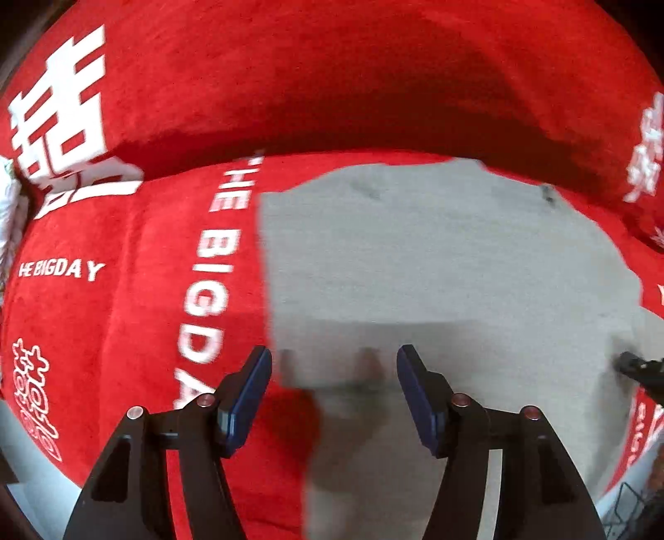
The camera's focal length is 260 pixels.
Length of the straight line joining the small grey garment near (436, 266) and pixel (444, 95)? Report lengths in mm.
About 150 millimetres apart.
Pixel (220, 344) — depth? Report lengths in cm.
Roughly 16.2 centimetres from the viewpoint.
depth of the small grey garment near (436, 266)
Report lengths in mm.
The depth is 169 millimetres.
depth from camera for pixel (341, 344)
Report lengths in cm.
Around 15.4 centimetres.
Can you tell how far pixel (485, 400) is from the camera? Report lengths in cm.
That's 13.9 centimetres.
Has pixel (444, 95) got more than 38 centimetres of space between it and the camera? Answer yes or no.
No.
